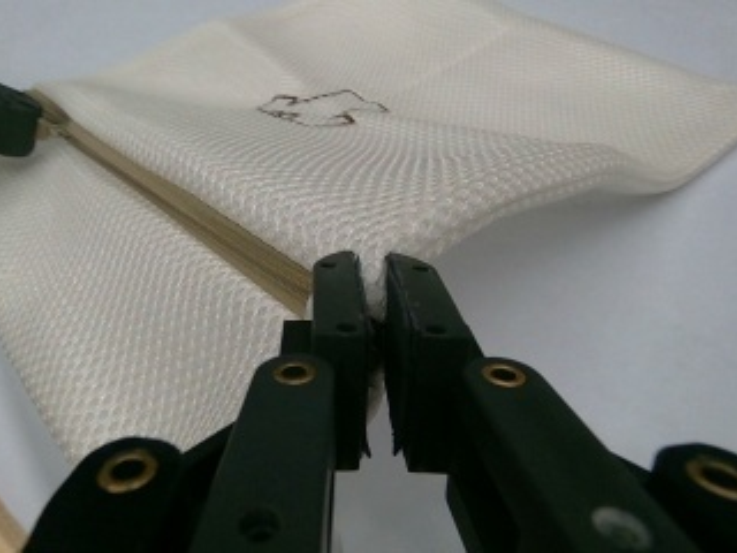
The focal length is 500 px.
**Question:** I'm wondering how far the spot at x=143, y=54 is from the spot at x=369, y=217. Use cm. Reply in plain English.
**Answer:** I get 29 cm.

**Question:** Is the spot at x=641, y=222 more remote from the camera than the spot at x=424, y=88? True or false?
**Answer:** false

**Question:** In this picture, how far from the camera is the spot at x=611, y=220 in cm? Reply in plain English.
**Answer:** Approximately 23 cm.

